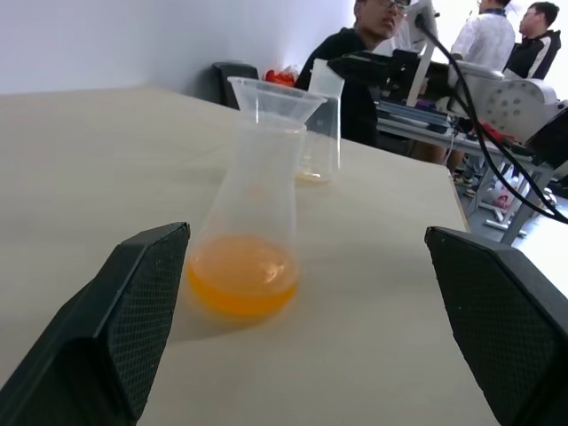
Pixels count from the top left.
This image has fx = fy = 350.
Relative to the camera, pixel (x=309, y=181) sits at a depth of 53.4 centimeters.
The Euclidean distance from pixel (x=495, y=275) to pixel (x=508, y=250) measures 0.9 centimeters.
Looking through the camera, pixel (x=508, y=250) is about 7.5 centimeters away.
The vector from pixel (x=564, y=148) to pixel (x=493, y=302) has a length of 35.4 centimeters.
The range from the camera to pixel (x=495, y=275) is 7.1 centimeters.
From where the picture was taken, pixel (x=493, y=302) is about 7.1 centimeters away.
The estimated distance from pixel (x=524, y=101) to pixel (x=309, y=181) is 28.2 centimeters.
